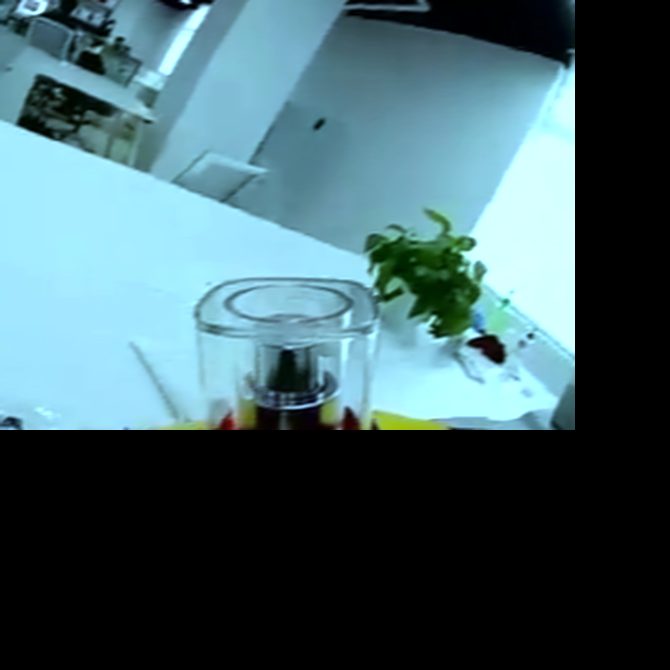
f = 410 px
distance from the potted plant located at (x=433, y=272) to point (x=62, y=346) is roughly 88.7 cm
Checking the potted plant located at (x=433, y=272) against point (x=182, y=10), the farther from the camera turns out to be point (x=182, y=10).
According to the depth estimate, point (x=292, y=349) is 7.7 cm from the camera.
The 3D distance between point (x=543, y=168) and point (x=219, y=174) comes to 215.6 cm.
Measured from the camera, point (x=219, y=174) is 142.2 cm away.
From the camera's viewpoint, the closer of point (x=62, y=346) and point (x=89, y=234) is point (x=62, y=346).
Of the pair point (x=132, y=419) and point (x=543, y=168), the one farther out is point (x=543, y=168).
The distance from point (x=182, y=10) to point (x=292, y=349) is 650.3 cm.
